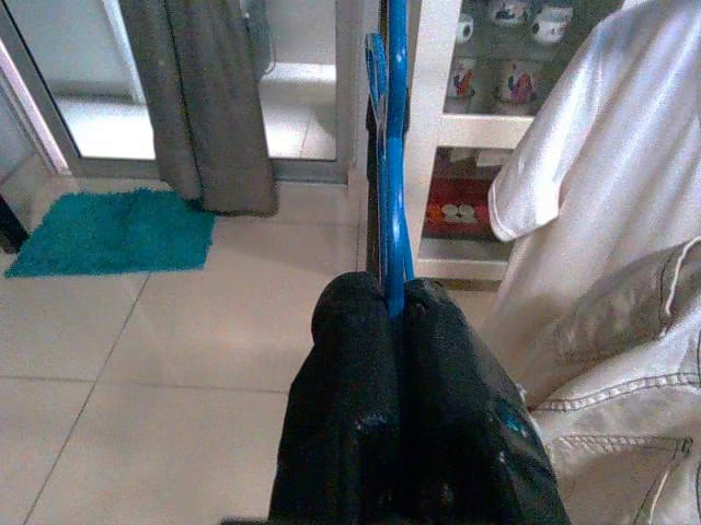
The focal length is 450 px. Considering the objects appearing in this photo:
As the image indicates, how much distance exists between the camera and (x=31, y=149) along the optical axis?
1264 millimetres

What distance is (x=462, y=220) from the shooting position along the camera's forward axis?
1.089m

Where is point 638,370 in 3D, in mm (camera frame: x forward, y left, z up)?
(271, -174, -66)

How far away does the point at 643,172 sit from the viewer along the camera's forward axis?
1.289 ft

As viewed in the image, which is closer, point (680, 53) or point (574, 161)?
point (680, 53)

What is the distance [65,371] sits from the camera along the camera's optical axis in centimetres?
93.6

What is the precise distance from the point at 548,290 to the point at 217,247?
2.886 feet

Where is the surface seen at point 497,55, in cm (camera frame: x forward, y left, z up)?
(86.0, -27.9, 40.5)

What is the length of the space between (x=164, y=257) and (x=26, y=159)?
54.0 centimetres

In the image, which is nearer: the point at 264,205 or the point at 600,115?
the point at 600,115

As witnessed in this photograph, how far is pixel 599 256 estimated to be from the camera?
17.93 inches

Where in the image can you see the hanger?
[391,164]

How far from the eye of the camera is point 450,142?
32.17 inches

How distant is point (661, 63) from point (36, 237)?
135.8 cm

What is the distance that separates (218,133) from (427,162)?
1.663 feet

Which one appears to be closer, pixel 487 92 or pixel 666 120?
pixel 666 120

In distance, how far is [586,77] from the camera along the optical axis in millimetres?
394

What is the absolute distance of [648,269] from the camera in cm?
27.6
